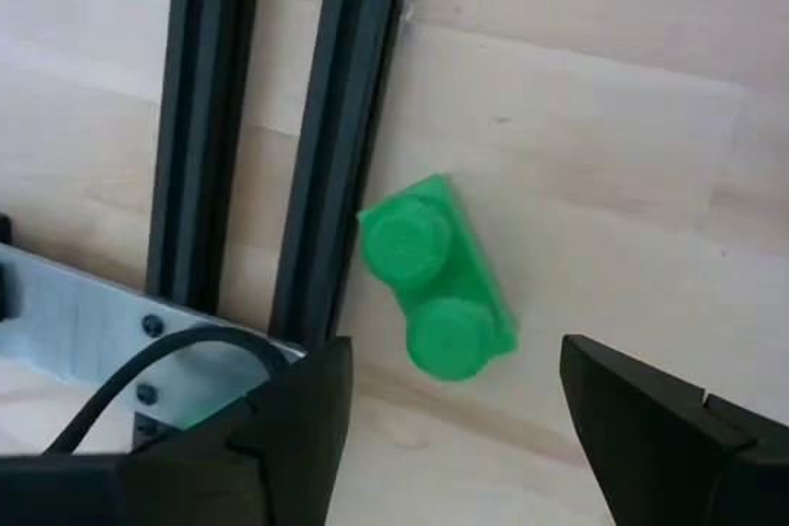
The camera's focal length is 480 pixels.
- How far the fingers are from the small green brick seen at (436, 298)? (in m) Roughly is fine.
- Something like 0.04 meters.
